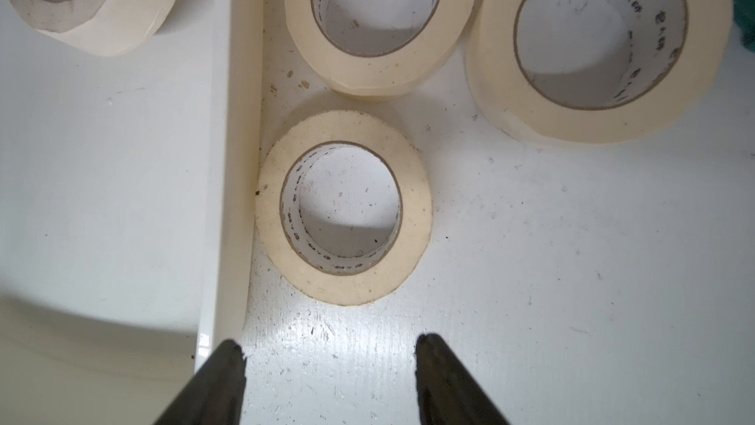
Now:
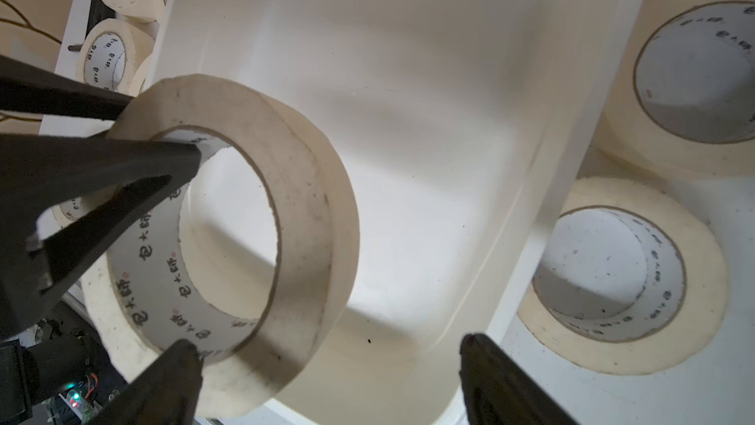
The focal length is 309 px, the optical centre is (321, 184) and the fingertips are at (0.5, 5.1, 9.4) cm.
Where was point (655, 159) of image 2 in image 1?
[350, 83]
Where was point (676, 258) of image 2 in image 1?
[394, 172]
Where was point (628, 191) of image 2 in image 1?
[337, 122]
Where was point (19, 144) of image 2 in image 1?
out of view
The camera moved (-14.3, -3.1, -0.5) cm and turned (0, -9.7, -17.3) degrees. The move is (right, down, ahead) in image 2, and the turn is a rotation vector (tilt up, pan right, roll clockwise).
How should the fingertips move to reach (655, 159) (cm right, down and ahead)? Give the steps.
Match in image 1: (350, 83)
Lens distortion: small
With the camera's turn undone = (350, 83) rotated by (0, 9.7, 17.3) degrees = (434, 101)
Parallax in x = 434 - 655 = -221 px
Pixels from centre = 434 - 321 = 113 px
Depth = (focal length × move right - pixels from centre × move ahead) / parallax = (309 × (-14.3) - 113 × (-0.5)) / (-221) = (-4418.7 - (-56.5)) / (-221) = -4362.2 / (-221) = 19.7 cm
Right of the camera = (x - centre x) × depth / focal length = (655 - 321) × 19.7 / 309 = 21.3 cm
Down from the camera = (y - centre y) × depth / focal length = (159 - 184) × 19.7 / 309 = -1.6 cm
From the fingertips = (right, down, depth) - fingertips = (21.3, -1.6, 19.7) - (0.5, 5.1, 9.4) = (20.8, -6.7, 10.3) cm
If I closed now, would that point be between the fingertips? no
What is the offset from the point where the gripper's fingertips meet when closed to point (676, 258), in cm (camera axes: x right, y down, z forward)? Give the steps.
Match in image 1: (394, 172)
Lens distortion: small
With the camera's turn undone = (394, 172) rotated by (0, 9.7, 17.3) degrees = (452, 203)
Parallax in x = 452 - 676 = -224 px
Pixels from centre = 452 - 321 = 131 px
Depth = (focal length × move right - pixels from centre × move ahead) / parallax = (309 × (-14.3) - 131 × (-0.5)) / (-224) = (-4418.7 - (-65.5)) / (-224) = -4353.2 / (-224) = 19.4 cm
Right of the camera ≈ 22.4 cm
Down from the camera ≈ 4.4 cm
From the fingertips = (right, down, depth) - fingertips = (22.4, 4.4, 19.4) - (0.5, 5.1, 9.4) = (21.9, -0.7, 10.0) cm
If I closed now, would that point be between the fingertips? no
